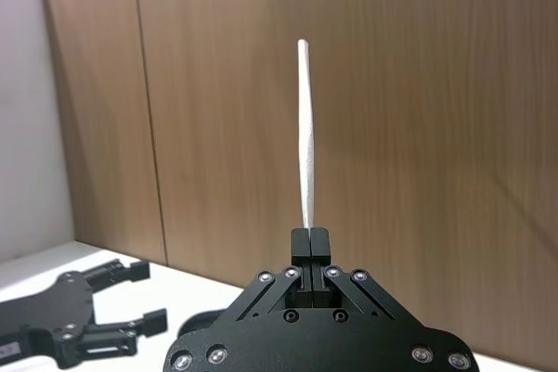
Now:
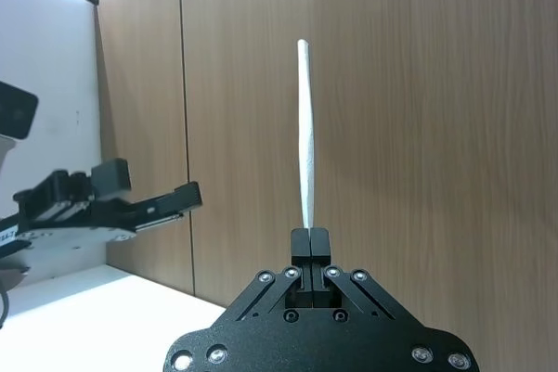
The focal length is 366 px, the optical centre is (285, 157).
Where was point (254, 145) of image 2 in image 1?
[219, 108]
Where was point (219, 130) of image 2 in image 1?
[182, 95]
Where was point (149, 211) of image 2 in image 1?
moved
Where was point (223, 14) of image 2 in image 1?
out of view
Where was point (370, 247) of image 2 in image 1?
[338, 205]
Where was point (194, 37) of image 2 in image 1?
out of view
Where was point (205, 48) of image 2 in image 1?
[162, 8]
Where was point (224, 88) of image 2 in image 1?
[184, 50]
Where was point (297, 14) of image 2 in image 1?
out of view
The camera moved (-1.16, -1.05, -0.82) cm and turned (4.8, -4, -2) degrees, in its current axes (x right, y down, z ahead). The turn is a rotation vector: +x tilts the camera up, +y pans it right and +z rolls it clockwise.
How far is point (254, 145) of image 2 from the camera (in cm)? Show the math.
In image 1: (219, 108)
Lens distortion: small
With the camera's turn undone = (219, 108) rotated by (-4.8, 4, 2) degrees = (247, 137)
Shift in y = 137 − 145 = -8 px, too small to triangulate
Depth ≈ 57.2 cm
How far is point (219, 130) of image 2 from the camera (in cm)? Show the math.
In image 1: (182, 95)
Lens distortion: small
With the camera's turn undone = (182, 95) rotated by (-4.8, 4, 2) degrees = (212, 124)
Shift in x = 212 − 219 = -7 px, too small to triangulate
Depth ≈ 62.3 cm
